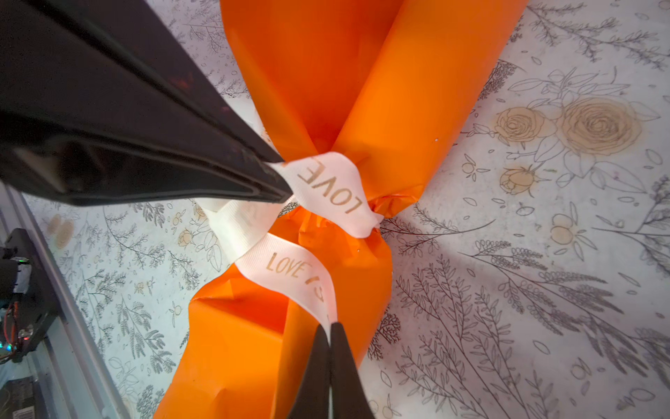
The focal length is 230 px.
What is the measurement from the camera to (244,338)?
126 mm

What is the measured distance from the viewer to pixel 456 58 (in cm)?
12.3

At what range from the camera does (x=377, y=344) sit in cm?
15.8

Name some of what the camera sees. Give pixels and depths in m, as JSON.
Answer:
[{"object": "orange wrapping paper", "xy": [380, 90], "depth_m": 0.124}]

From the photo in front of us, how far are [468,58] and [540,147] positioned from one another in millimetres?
82

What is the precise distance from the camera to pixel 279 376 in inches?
3.36

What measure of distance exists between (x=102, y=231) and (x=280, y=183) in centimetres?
34.9

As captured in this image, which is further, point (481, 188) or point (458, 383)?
point (481, 188)

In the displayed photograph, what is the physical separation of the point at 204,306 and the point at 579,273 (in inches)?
8.56

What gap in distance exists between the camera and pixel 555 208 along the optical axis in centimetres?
14.5

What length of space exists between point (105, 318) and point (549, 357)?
386 millimetres

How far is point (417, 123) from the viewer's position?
12.5 cm

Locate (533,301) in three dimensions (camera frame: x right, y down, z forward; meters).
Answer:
(0.117, 0.053, 0.136)

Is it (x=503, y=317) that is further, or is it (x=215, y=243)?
(x=215, y=243)

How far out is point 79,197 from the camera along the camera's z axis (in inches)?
2.98

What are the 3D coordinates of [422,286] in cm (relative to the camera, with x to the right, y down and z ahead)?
(6.2, 5.2, 15.8)

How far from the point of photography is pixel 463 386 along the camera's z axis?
0.137m

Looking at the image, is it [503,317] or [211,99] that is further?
[503,317]
